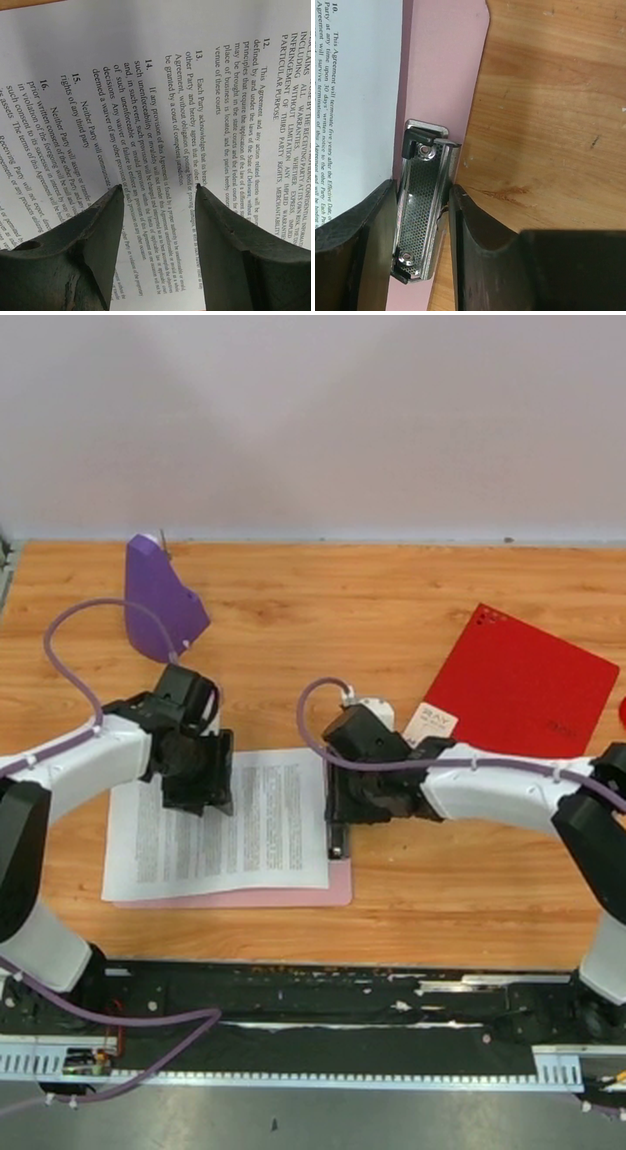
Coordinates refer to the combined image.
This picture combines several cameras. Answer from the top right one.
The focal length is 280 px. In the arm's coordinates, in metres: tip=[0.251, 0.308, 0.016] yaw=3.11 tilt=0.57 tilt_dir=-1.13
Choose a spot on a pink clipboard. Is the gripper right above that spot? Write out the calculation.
Pink clipboard: at (441, 46)
Going straight down, the gripper lands at: (429, 188)
Error right in the image ~ 0.006 m
Error up in the image ~ 0.070 m
Image right, in the arm's axes = (cos(yaw), sin(yaw)) = (cos(3.11), sin(3.11)) = (-1.000, 0.032)
Image up, in the arm's axes = (-sin(yaw), cos(yaw)) = (-0.032, -1.000)
Move = error right * image right + error up * image up = 0.006 * (-1.000, 0.032) + 0.070 * (-0.032, -1.000) = (-0.008, -0.070) m
New position = tip + move = (0.251, 0.308) + (-0.008, -0.070) = (0.243, 0.238) m
Distance to move = sqrt((-0.008)**2 + (-0.070)**2) = 0.070 m
Lined up (within 0.02 m)? 0.070 >= 0.02, so no
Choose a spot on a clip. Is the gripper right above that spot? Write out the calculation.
Clip: at (420, 208)
Going straight down, the gripper lands at: (429, 188)
Error right in the image ~ -0.005 m
Error up in the image ~ -0.011 m
Image right, in the arm's axes = (cos(yaw), sin(yaw)) = (cos(3.11), sin(3.11)) = (-1.000, 0.032)
Image up, in the arm's axes = (-sin(yaw), cos(yaw)) = (-0.032, -1.000)
Move = error right * image right + error up * image up = -0.005 * (-1.000, 0.032) + (-0.011) * (-0.032, -1.000) = (0.005, 0.011) m
New position = tip + move = (0.251, 0.308) + (0.005, 0.011) = (0.256, 0.319) m
Distance to move = sqrt(0.005**2 + 0.011**2) = 0.012 m
Lined up (within 0.02 m)? 0.012 < 0.02, so yes
